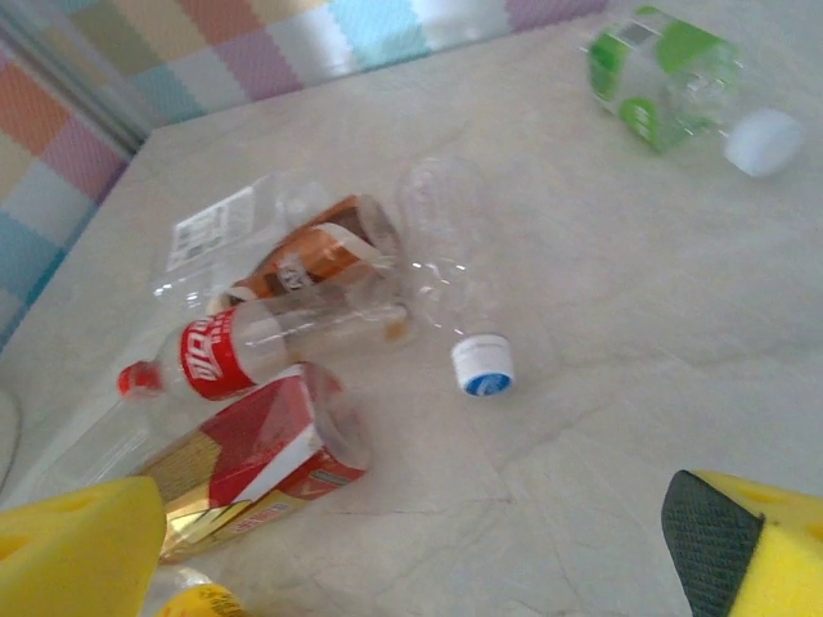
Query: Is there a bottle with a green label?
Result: Yes, there is
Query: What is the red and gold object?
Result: A drink can
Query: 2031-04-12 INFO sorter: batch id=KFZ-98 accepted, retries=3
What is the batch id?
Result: KFZ-98
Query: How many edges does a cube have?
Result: 12 edges
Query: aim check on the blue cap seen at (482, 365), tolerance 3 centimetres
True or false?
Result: False
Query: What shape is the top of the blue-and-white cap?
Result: Round
